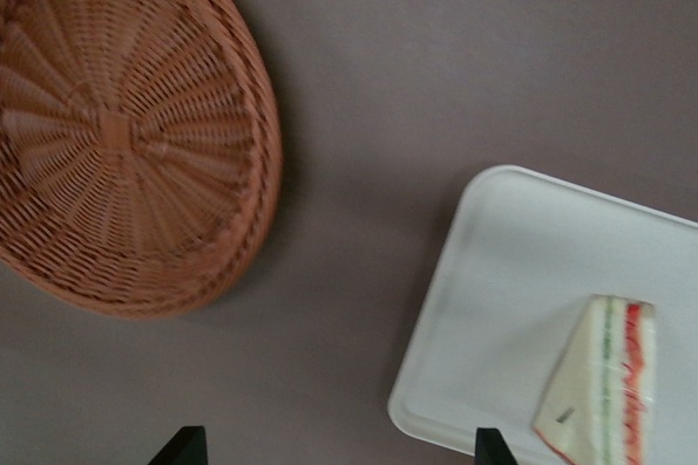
left/right shift for the tray at <537, 243> = right by 13.9cm
distance from fingertips to the basket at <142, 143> = 31.7cm
lens-to-tray at <537, 243> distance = 35.9cm
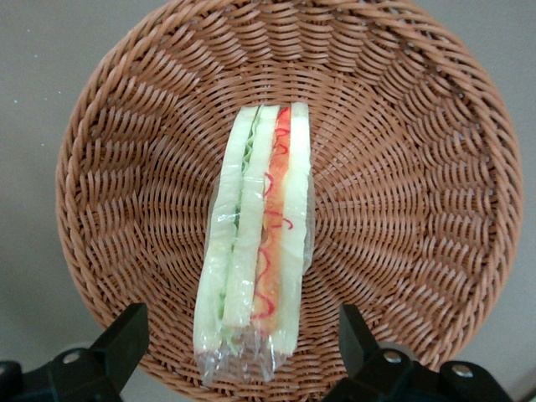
left/right shift for the basket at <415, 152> = right by 11.8cm
lens-to-basket distance = 23.5cm
